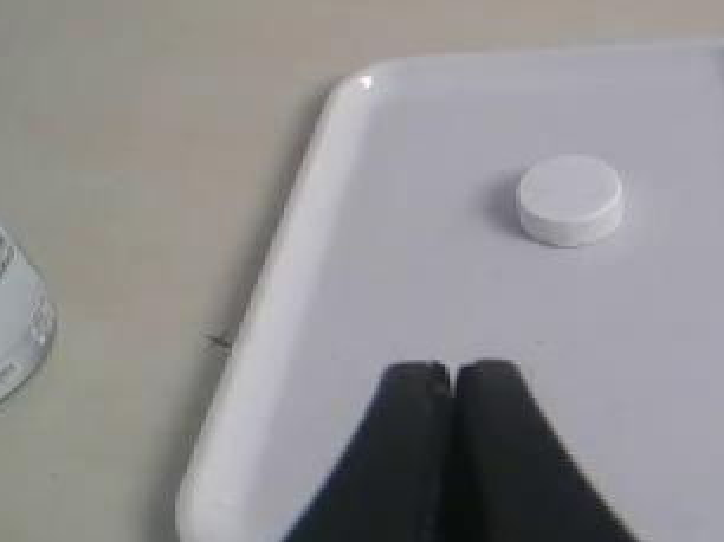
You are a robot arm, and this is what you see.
After a horizontal flip of this frame, like a selfie preview, where would the white bottle cap at (569, 192) appear: right or left?
Answer: Left
With 12 o'clock as straight ahead, which is closer to the direction of the white tray at (668, 342) for a viewer in front of the camera looking back at it: 3 o'clock or 9 o'clock?
Answer: 9 o'clock
